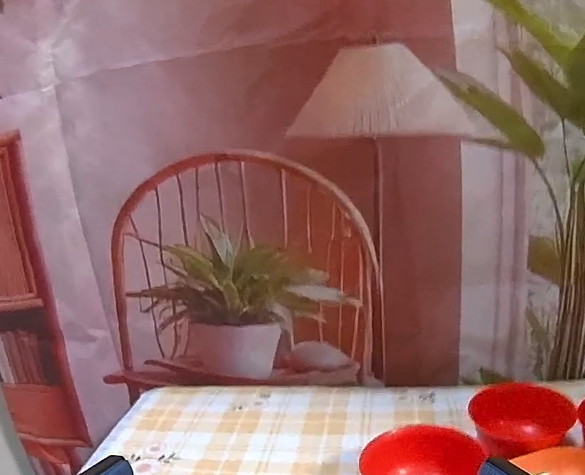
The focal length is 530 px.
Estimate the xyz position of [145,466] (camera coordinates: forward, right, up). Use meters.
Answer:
(0.507, -0.156, -0.232)

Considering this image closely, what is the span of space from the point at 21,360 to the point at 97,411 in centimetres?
16.5

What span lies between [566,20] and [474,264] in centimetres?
33.7

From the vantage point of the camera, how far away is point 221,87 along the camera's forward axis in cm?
65.5

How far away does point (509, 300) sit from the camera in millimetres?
653

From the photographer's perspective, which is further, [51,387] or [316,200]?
[51,387]

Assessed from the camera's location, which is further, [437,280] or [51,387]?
[51,387]

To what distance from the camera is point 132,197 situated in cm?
71.5

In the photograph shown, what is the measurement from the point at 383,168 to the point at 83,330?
0.512 m

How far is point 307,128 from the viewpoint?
2.129 feet

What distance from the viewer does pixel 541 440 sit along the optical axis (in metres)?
0.410

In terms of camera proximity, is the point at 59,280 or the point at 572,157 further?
the point at 59,280

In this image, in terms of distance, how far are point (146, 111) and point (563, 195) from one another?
0.538m

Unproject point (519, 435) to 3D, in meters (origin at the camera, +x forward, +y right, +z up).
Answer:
(0.471, 0.225, -0.189)

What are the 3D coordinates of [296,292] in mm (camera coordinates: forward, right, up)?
(704, 5, -72)

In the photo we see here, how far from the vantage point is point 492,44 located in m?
0.583

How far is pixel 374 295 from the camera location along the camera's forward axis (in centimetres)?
68.7

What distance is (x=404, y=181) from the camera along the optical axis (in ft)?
2.109

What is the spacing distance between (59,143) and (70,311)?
261mm

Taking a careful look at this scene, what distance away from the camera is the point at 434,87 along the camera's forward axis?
60.9 cm

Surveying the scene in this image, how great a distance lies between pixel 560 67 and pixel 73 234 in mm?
692
